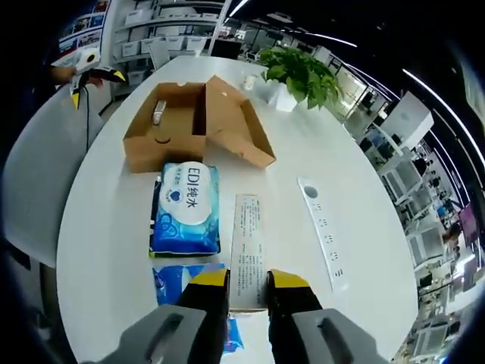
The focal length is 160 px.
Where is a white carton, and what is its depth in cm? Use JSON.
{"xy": [248, 250], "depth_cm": 11.8}
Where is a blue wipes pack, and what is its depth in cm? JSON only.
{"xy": [186, 207], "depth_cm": 19.7}
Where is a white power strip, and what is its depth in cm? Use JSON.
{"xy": [323, 232], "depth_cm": 33.2}
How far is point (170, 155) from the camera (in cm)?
25.8
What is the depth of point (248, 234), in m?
0.13
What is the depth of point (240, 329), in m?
0.18
